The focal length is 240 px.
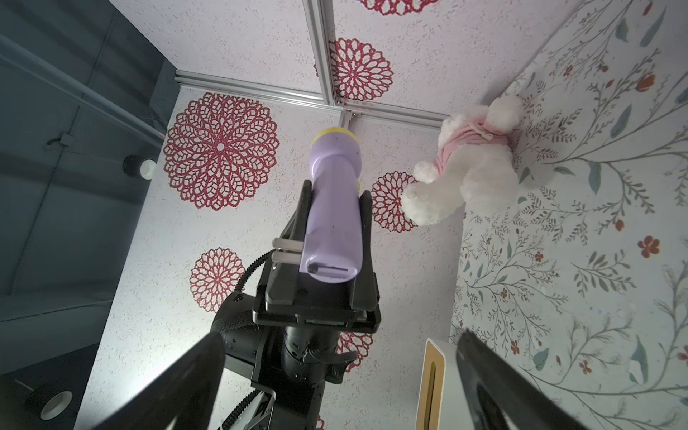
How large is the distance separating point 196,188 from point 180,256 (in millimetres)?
196

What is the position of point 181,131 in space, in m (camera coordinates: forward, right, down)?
(0.783, -0.519, -0.241)

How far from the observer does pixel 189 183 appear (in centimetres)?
75.3

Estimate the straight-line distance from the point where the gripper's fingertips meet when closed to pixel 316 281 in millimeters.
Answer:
79

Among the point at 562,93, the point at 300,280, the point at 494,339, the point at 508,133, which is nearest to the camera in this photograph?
the point at 300,280

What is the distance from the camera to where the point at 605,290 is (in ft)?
0.774

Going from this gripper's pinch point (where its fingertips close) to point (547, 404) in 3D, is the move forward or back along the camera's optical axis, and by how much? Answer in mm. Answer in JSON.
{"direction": "back", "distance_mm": 34}

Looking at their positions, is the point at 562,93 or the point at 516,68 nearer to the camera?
the point at 562,93

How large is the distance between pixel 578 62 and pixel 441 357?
477mm

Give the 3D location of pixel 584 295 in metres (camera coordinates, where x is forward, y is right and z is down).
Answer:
(0.256, 0.259, 0.085)

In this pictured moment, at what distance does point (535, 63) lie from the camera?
424 millimetres

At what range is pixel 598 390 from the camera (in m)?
0.226

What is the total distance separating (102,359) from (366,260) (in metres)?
0.946

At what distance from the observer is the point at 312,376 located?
218 millimetres

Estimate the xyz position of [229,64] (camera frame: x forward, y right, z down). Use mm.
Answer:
(697, -323, -397)

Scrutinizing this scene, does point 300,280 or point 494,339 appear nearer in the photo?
point 300,280

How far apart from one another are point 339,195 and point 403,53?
510 mm

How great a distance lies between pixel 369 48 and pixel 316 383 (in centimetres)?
58.6

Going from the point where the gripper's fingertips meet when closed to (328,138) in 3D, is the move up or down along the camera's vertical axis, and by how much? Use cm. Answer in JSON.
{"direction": "up", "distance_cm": 10.4}

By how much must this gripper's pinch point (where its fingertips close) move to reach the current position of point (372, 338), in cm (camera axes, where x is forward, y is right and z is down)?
(55.6, 8.4, 27.1)

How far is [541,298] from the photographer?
12.38 inches

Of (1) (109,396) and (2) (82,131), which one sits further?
(2) (82,131)

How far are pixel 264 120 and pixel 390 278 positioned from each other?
0.598m

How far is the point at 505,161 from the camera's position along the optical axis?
0.381 m

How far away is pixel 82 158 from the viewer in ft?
7.424

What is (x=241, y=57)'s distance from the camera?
656mm

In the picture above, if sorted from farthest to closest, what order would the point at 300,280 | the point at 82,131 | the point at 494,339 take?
the point at 82,131 → the point at 494,339 → the point at 300,280
